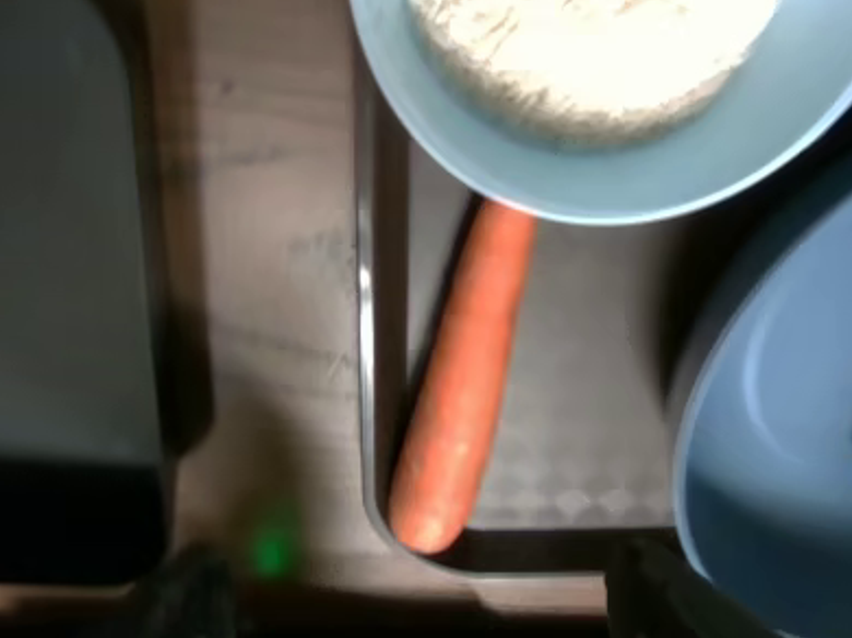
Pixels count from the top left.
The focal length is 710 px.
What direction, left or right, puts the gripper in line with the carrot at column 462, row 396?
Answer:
Pretty sure it's right.
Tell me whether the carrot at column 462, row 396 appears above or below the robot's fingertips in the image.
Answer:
The carrot at column 462, row 396 appears above the robot's fingertips in the image.
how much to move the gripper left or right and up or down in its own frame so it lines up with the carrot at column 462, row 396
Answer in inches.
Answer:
Move 0.5 in right and 1.8 in down.
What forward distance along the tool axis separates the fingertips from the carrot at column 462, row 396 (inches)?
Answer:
4.7 in forward.
